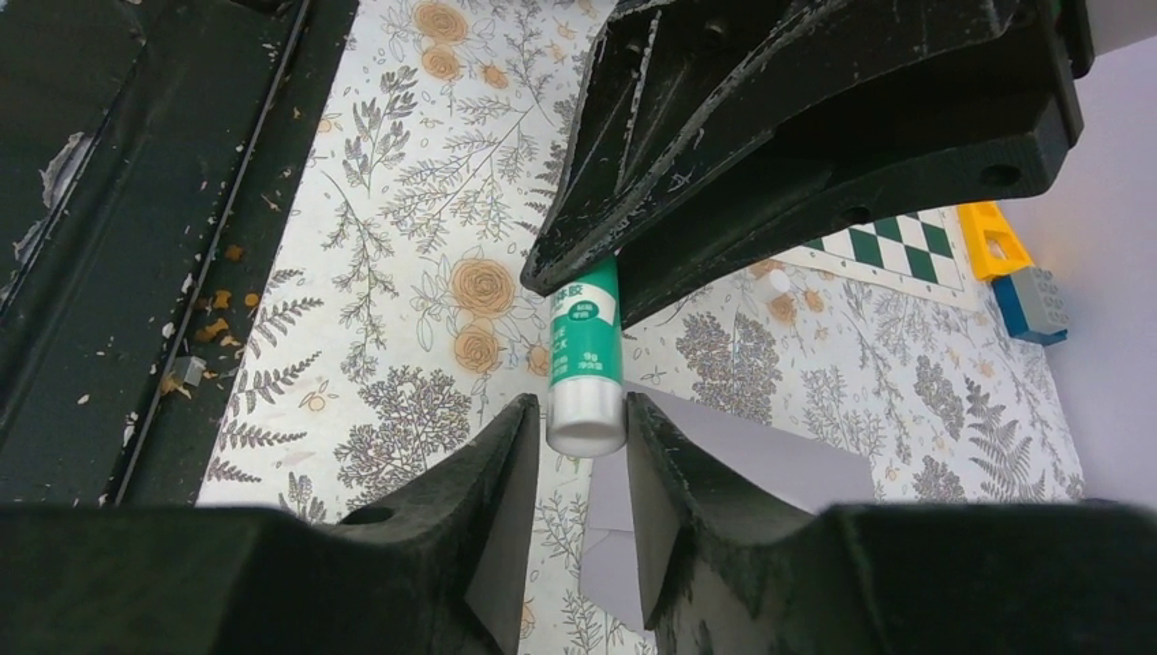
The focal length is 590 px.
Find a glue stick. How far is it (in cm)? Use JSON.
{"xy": [584, 405], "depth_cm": 13.7}
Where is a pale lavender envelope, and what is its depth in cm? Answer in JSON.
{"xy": [813, 474], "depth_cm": 41.1}
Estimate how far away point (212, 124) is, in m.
0.326
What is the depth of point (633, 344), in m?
0.389
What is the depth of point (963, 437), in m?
0.496
